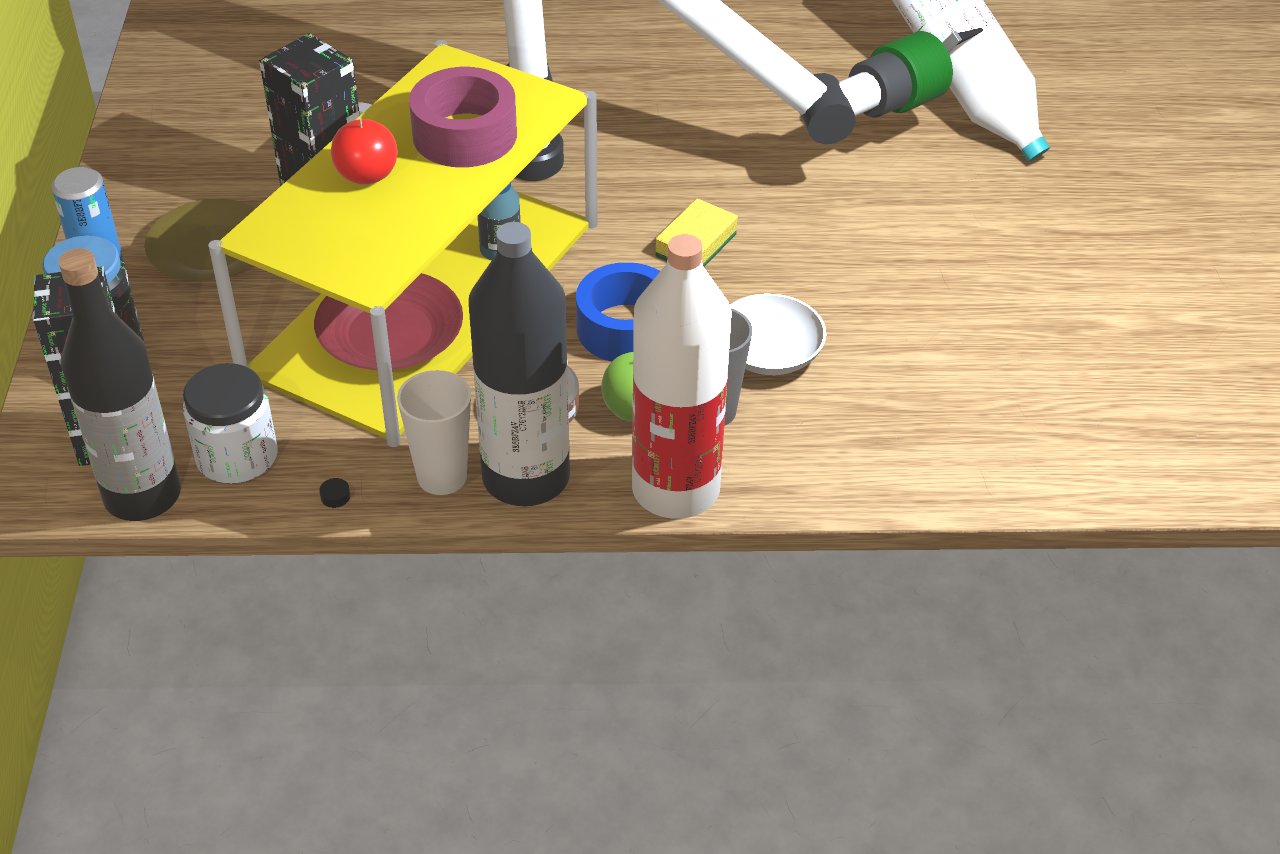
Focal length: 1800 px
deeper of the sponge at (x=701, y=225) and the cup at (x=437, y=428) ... sponge
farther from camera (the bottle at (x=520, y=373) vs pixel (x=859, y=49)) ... pixel (x=859, y=49)
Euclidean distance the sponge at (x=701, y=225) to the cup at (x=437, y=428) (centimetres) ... 48
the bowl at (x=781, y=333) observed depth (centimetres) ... 194
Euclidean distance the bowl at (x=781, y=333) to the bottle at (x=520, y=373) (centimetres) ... 40
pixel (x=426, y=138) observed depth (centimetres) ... 184
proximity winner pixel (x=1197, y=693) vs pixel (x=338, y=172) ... pixel (x=338, y=172)
